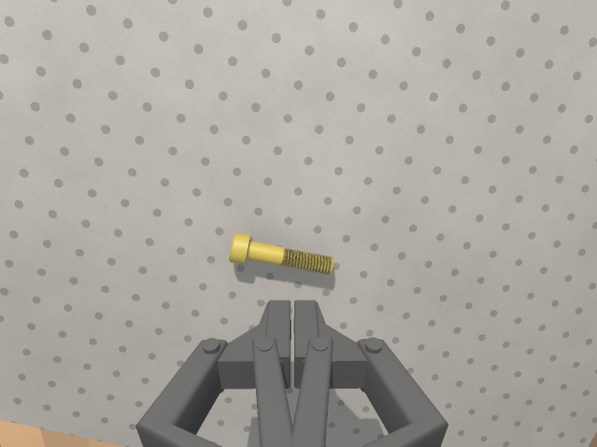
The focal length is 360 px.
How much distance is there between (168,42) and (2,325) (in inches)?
5.43

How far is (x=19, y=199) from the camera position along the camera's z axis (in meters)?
0.140

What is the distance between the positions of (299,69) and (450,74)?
5.9 cm

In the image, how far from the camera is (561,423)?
183 millimetres

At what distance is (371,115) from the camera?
0.464ft

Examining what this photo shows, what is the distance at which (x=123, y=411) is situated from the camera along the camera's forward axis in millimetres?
166

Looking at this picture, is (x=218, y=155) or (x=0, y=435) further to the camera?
(x=0, y=435)

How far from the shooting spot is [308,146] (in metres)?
0.143

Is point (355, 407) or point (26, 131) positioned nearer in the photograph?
point (26, 131)

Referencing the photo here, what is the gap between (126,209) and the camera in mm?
144

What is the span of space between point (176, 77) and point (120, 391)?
0.461ft

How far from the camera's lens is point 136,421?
6.59 inches

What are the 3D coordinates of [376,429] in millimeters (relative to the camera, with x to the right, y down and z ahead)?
(38, 102, 177)

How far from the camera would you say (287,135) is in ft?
0.463

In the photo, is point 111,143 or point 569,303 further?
point 569,303

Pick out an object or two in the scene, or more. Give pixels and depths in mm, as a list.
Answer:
- bolt [277, 256]: 142 mm

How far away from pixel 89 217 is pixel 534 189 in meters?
0.186

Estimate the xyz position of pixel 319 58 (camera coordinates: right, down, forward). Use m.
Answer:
(0.008, -0.063, 0.135)
